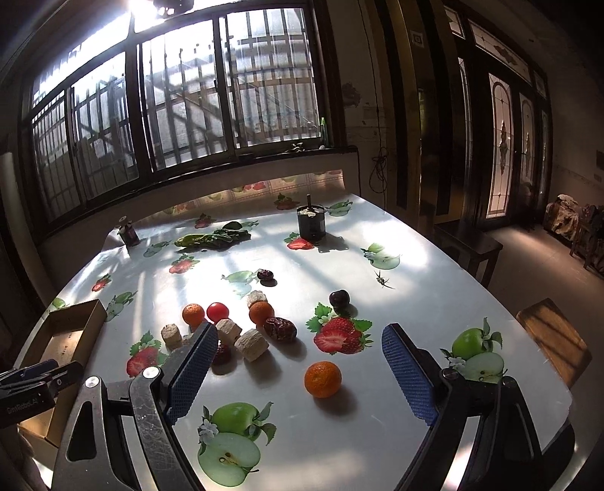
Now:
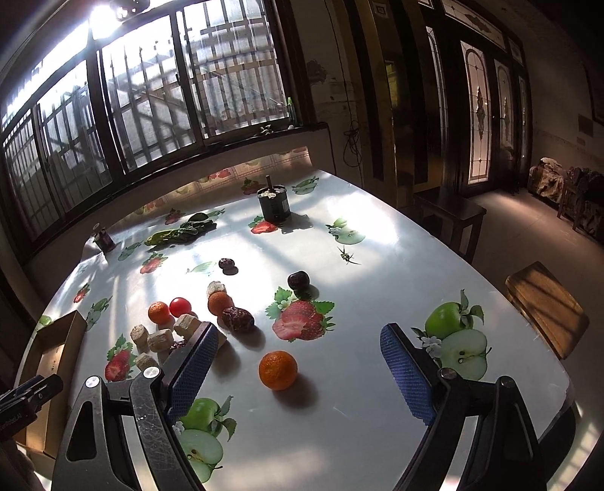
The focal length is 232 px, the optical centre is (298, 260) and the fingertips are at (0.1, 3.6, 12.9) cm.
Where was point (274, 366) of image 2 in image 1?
[322, 375]
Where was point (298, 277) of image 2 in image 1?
[339, 295]
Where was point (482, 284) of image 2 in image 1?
[503, 313]
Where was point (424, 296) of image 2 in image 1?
[451, 321]
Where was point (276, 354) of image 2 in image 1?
[323, 364]
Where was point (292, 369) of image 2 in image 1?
[338, 378]
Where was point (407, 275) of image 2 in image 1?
[437, 301]
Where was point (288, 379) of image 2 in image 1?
[333, 388]
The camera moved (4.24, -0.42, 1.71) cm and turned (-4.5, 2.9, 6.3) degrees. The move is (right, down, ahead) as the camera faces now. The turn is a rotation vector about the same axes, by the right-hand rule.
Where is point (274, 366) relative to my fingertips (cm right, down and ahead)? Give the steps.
In image 1: (322, 375)
Lens distortion: too large to triangulate
Depth ≈ 18.1 cm
Right of the camera ≈ -2.0 cm
Down from the camera ≈ 8.9 cm
Offset = (right, down, depth) - fingertips = (-2.0, 8.9, 18.1) - (0.1, 3.6, 12.9) = (-2.1, 5.3, 5.2) cm
Is that point where the fingertips would close? no
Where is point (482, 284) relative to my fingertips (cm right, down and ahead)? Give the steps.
In image 1: (503, 313)
Lens distortion: too large to triangulate
Depth ≈ 19.0 cm
Right of the camera ≈ 19.7 cm
Down from the camera ≈ 2.5 cm
Offset = (right, down, depth) - fingertips = (19.7, 2.5, 19.0) - (0.1, 3.6, 12.9) = (19.6, -1.1, 6.1) cm
Is that point where the fingertips would close? no
